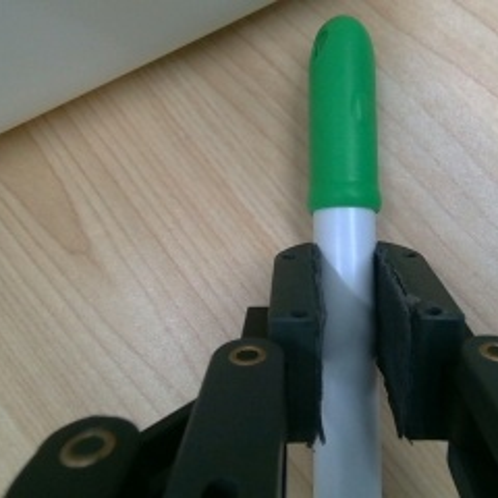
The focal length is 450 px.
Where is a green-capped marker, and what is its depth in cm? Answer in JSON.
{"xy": [341, 61], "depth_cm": 8.7}
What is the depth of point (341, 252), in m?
0.09
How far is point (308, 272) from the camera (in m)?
0.08
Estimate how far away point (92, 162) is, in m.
0.12
